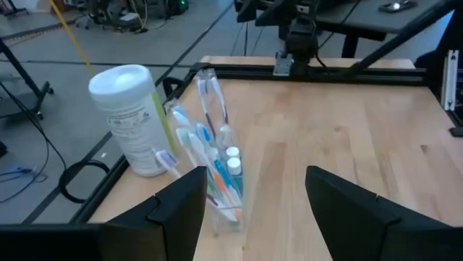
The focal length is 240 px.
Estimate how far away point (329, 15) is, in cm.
101.0
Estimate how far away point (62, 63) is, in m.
3.351
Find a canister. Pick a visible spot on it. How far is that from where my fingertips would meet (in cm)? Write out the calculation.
Where the fingertips would meet: pixel (255, 173), depth ≈ 11.0 cm
Canister: pixel (134, 123), depth ≈ 41.2 cm
Forward = object depth − fingertip depth = 41.2 − 11.0 = 30.2 cm
Right of the fingertips ≈ -18.5 cm
Down from the fingertips ≈ -3.5 cm
Total distance = √(forward² + right² + down²) = √(30.2² + (-18.5)² + (-3.5)²) = 35.6 cm
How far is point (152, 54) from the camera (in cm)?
326.1
